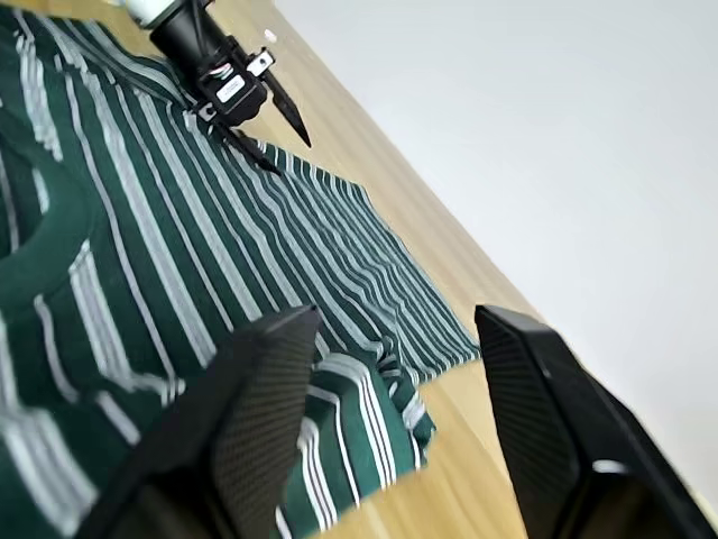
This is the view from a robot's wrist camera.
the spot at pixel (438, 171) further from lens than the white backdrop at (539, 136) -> yes
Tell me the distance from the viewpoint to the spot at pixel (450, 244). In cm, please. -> 60.9
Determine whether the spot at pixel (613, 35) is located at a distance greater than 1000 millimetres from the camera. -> no
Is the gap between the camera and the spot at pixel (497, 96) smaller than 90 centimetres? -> yes
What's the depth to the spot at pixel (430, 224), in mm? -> 608
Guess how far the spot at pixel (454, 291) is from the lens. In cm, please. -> 48.9
